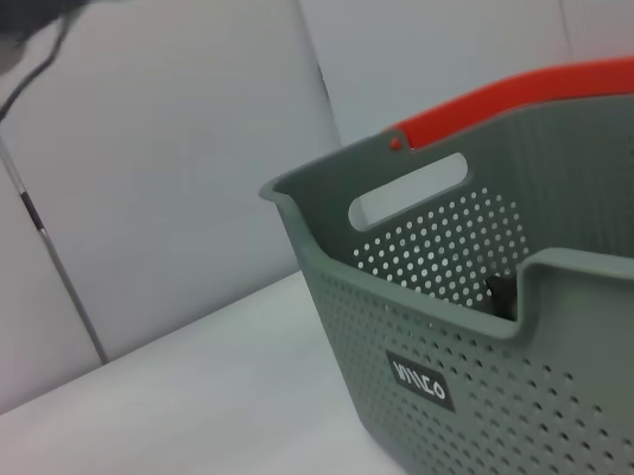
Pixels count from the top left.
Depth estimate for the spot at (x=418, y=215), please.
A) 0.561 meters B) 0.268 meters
A
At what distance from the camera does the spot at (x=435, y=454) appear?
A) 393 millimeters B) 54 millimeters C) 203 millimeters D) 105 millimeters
A
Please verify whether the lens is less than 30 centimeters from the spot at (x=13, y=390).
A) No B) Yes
A
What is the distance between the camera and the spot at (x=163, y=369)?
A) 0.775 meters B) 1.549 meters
A
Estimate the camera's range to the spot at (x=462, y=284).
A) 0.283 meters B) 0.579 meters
B
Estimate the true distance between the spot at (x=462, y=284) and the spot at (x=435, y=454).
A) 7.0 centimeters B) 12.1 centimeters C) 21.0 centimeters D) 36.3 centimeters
C
